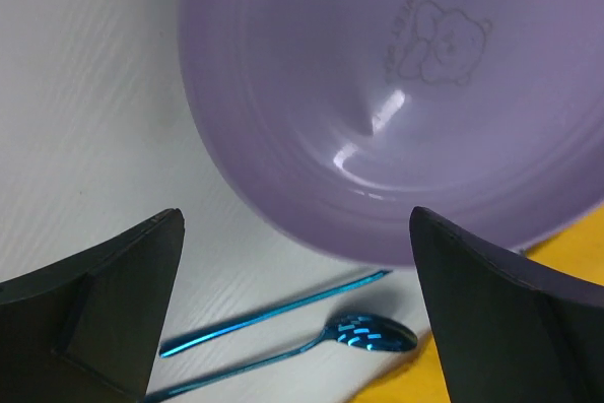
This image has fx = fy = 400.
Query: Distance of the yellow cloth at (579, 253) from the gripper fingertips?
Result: 7.2 in
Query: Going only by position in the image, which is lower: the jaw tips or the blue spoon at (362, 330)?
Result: the blue spoon at (362, 330)
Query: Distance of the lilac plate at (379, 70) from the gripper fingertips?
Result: 2.8 in
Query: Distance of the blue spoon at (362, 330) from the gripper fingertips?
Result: 4.3 in
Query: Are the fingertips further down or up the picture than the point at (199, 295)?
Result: up
